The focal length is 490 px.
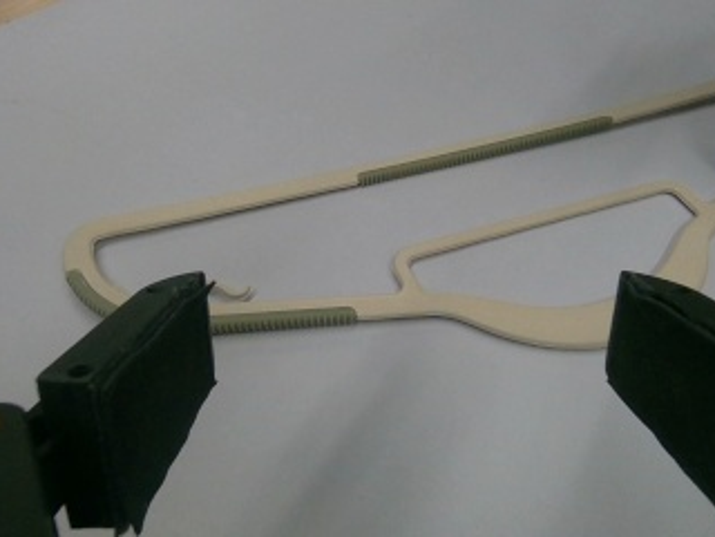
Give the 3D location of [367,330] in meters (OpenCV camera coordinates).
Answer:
(0.004, 0.024, 0.190)

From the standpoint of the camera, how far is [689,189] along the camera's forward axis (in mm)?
238

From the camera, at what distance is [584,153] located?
257 millimetres

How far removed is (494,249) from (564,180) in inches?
2.49

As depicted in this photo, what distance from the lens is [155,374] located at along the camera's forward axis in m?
0.074

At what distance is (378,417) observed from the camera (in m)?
0.168

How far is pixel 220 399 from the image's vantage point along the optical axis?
6.81 inches

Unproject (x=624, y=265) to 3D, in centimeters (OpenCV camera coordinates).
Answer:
(11.6, -0.1, 20.9)

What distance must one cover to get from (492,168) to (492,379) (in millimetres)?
118

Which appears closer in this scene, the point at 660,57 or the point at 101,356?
the point at 101,356

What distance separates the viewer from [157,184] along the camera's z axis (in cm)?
24.2

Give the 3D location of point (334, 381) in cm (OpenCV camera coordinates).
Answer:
(-0.9, 4.1, 17.7)

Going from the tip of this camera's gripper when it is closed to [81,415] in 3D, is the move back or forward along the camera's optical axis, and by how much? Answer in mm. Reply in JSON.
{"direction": "back", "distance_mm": 51}

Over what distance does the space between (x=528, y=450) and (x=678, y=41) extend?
317 millimetres

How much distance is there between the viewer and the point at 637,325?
0.086 m

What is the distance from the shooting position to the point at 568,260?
0.211 metres

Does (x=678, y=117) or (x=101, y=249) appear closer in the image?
(x=101, y=249)

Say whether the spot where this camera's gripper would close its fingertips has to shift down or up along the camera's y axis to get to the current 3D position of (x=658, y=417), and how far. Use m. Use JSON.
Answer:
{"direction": "down", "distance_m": 0.018}

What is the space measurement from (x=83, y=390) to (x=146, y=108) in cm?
26.2

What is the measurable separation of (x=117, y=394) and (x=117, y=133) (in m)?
0.245

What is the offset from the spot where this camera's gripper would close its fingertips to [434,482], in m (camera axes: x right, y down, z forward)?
(0.015, 0.061, 0.042)

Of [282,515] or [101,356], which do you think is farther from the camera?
[282,515]

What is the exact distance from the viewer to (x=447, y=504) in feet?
0.494

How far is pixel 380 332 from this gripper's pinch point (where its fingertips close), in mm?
78

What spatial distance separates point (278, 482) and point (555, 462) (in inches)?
3.57

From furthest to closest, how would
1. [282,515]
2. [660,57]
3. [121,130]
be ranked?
[660,57] > [121,130] > [282,515]

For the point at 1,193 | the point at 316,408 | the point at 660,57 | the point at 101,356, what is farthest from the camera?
the point at 660,57
